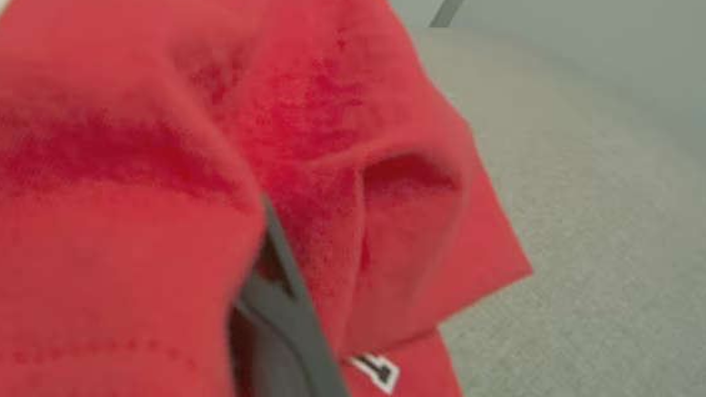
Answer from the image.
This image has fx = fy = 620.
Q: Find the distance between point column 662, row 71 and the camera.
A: 0.783 m
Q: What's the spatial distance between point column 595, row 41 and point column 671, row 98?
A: 0.109 m
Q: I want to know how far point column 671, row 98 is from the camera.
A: 0.784 m
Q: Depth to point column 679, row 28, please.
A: 0.762 m
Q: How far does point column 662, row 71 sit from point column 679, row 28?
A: 0.051 m
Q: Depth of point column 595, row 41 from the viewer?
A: 0.813 m
